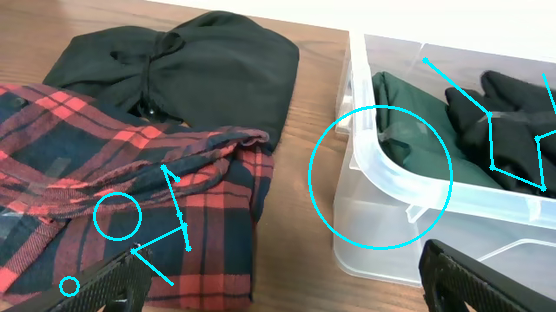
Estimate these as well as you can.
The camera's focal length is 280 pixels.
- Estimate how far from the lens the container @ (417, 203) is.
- 11.1cm
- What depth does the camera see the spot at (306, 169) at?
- 29.9cm
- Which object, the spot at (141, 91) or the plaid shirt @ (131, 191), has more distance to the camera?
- The spot at (141, 91)
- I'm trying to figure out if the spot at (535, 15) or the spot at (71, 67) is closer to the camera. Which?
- The spot at (71, 67)
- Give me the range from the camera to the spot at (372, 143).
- 12.3cm
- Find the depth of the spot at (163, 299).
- 18.3cm
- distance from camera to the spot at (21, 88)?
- 25.8cm
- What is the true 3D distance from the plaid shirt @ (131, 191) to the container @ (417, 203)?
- 19.1cm
